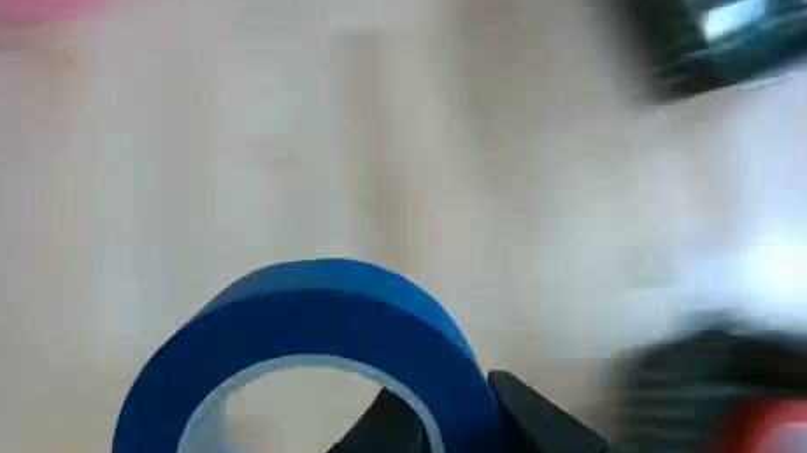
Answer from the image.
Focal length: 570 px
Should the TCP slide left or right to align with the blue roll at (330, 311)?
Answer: left
